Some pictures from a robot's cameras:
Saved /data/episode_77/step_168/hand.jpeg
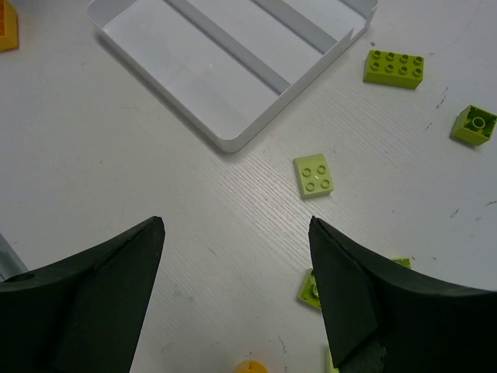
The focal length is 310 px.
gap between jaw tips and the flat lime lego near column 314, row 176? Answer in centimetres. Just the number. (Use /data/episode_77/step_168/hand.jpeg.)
19.2
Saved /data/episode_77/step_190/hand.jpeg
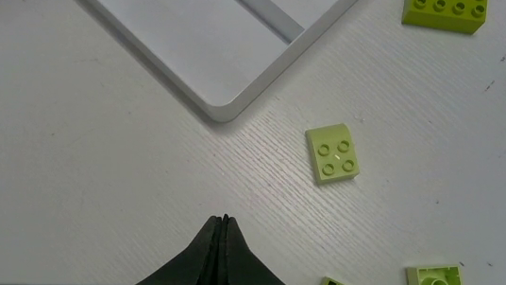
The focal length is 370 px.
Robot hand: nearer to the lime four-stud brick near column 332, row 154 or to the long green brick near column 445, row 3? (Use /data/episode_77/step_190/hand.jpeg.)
lime four-stud brick
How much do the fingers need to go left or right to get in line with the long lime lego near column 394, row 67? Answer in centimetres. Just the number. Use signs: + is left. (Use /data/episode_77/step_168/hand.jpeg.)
-17.3
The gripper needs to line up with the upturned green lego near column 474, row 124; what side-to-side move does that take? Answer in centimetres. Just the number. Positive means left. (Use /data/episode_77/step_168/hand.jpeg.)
-25.2
